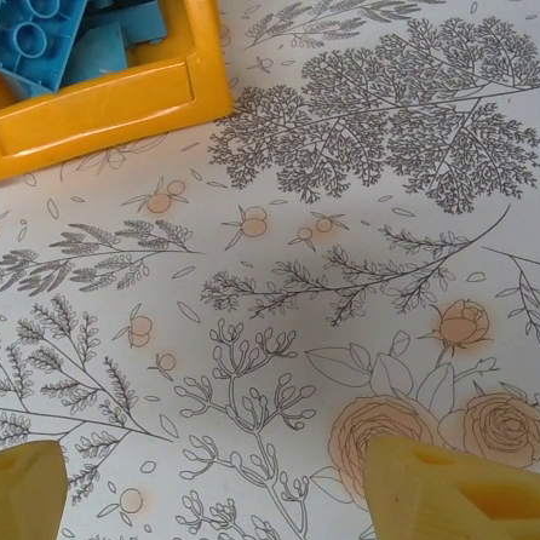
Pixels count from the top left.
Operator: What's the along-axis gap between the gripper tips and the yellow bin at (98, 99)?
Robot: About 14.5 centimetres.
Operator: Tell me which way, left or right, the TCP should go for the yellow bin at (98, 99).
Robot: Left.
